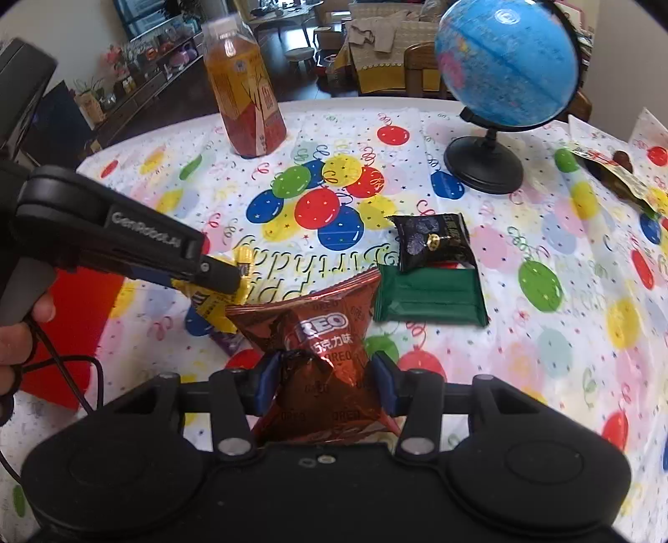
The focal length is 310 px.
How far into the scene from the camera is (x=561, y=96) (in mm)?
167

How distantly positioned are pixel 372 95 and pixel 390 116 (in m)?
1.567

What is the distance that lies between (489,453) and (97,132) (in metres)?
2.748

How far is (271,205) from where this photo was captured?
1.026 feet

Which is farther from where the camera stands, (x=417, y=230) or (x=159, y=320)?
(x=159, y=320)

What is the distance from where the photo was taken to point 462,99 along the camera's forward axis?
0.226 metres

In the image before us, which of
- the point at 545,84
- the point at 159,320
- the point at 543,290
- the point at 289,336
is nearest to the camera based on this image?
the point at 289,336

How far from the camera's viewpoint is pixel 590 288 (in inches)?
8.34

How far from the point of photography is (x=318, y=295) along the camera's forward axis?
14.7 cm

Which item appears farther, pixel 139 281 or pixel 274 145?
pixel 274 145

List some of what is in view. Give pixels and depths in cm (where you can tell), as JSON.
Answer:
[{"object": "tea bottle", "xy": [244, 104], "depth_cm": 30.1}, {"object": "purple packet", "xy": [227, 342], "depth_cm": 24.0}, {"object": "black packet", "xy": [434, 242], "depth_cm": 23.0}, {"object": "yellow packet", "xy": [208, 302], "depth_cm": 19.0}, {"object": "opened wrapper", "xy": [617, 176]}, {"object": "black stand", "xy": [484, 166], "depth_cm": 29.0}]

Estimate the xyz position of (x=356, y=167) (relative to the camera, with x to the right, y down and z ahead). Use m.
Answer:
(0.033, -0.130, 0.328)

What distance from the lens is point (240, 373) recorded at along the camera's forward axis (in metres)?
0.099

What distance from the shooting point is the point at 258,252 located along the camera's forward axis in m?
0.284

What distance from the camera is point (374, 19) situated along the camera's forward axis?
1224 mm

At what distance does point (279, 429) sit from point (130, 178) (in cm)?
47.0

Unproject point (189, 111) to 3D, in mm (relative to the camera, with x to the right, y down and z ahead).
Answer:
(-1156, -1458, 2140)

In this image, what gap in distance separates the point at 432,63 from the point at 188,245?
0.705 m
